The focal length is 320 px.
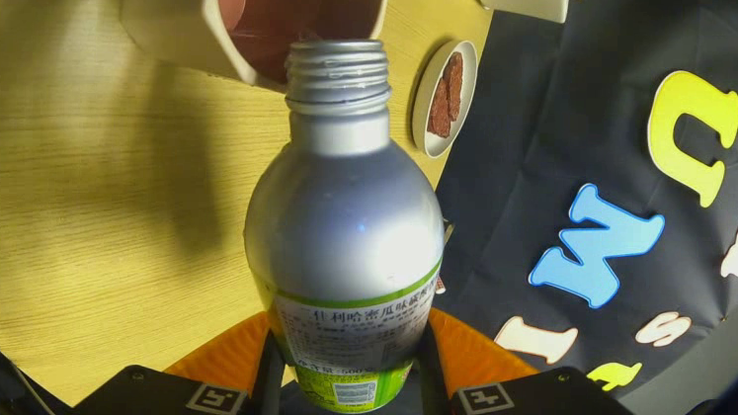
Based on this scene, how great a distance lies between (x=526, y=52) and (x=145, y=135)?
0.744 meters

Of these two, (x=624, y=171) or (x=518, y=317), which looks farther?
(x=518, y=317)

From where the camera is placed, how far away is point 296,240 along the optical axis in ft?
0.247

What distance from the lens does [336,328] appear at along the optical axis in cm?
8.7

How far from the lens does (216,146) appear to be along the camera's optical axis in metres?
0.206

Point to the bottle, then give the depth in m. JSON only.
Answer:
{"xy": [344, 230], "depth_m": 0.074}

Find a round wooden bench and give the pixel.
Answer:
(43, 190)

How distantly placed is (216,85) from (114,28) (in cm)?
8.7

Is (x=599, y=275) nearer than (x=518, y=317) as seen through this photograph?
Yes

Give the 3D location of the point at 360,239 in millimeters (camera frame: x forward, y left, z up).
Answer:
(75, 2, -9)

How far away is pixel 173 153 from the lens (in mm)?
182

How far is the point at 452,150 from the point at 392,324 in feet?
2.296

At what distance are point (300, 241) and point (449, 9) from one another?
45.5cm

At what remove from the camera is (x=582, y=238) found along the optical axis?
2.074 ft

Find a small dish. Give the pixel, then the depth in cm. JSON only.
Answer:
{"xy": [445, 98], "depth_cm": 45.6}

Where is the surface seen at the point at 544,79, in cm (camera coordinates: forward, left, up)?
(59.1, -39.7, 31.6)

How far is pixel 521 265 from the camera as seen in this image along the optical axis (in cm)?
71.6

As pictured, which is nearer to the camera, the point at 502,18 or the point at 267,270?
the point at 267,270

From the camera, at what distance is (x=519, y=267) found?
28.34 inches

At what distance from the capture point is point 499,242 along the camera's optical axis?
2.405 feet
